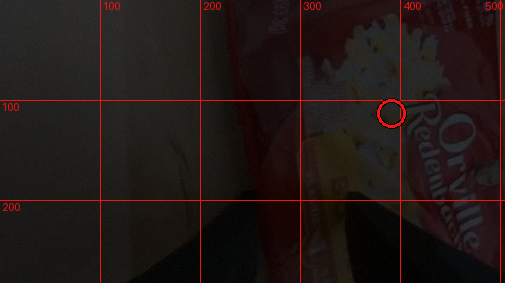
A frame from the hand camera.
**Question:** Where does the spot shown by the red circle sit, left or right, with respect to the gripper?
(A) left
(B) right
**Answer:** (B)

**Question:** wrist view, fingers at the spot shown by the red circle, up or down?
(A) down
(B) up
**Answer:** (B)

